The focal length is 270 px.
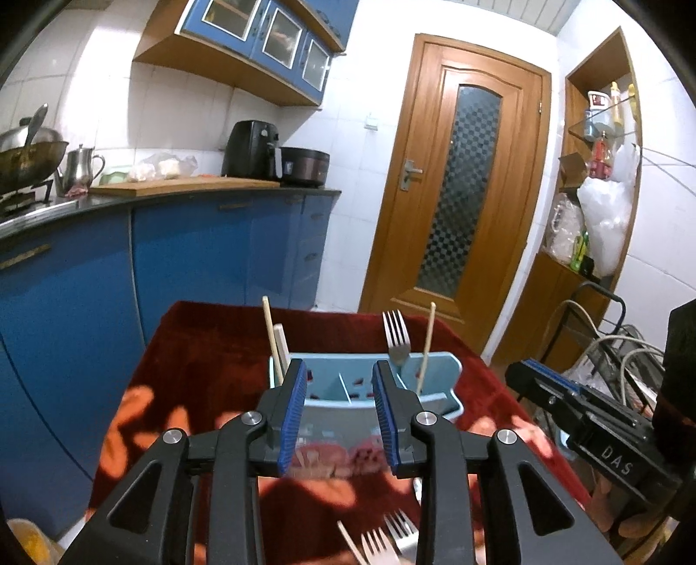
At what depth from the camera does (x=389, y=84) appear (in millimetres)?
1189

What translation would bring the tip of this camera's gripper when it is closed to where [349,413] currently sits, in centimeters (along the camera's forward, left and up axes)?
(5.9, -0.6, -5.3)

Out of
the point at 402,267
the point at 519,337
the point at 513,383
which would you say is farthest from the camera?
the point at 402,267

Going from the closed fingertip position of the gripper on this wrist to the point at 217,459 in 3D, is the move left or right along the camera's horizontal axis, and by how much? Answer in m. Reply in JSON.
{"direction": "left", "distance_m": 0.034}

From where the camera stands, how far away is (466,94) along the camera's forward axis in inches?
42.29

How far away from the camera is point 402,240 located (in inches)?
59.36

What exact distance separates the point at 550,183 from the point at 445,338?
1339 mm

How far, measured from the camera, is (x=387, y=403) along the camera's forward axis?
9.0cm

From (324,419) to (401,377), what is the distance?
0.112m

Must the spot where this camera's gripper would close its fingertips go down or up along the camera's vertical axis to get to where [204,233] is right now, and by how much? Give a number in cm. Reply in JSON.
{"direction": "up", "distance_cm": 22.0}

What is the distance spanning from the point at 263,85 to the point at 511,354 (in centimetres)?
187.3

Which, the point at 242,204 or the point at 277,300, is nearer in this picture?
the point at 242,204

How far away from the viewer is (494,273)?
4.526 ft

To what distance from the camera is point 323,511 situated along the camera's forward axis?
7.30 inches

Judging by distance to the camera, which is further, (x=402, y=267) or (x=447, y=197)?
(x=402, y=267)

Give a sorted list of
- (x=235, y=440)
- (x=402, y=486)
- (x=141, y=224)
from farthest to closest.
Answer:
(x=141, y=224) > (x=402, y=486) > (x=235, y=440)

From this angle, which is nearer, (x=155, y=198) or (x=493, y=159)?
(x=155, y=198)

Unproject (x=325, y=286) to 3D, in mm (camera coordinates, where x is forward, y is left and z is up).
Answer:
(1771, 108, 70)

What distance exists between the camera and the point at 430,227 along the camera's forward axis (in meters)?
1.433

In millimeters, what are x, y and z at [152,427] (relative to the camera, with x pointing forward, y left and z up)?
(219, 212, -146)

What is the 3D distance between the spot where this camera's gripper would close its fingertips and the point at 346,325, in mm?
377

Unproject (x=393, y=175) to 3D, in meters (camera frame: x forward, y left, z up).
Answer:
(1.388, -0.287, 0.688)

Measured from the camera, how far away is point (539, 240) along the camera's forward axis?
3.902 ft

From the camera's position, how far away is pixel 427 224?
143.3 cm

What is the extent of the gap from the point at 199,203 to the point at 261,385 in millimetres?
559

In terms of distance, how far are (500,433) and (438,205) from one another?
1.507m

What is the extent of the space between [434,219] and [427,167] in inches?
11.99
